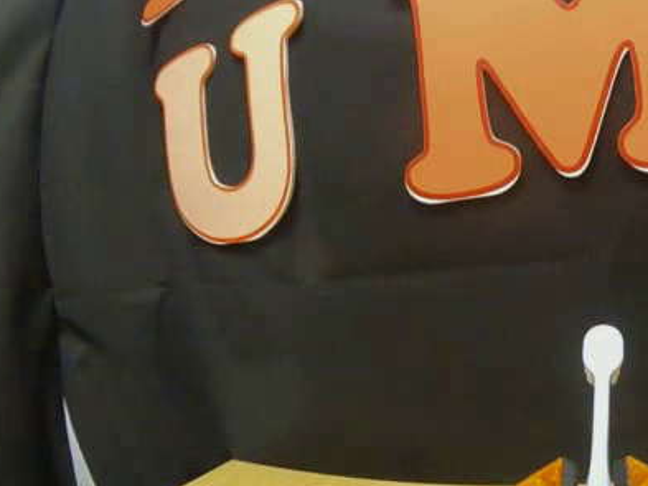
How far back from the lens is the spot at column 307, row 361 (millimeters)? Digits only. 623
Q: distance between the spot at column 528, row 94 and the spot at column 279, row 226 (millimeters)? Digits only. 316
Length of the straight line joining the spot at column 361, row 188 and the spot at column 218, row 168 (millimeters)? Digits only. 214
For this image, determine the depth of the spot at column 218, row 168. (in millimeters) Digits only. 646
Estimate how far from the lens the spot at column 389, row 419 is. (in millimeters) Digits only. 578
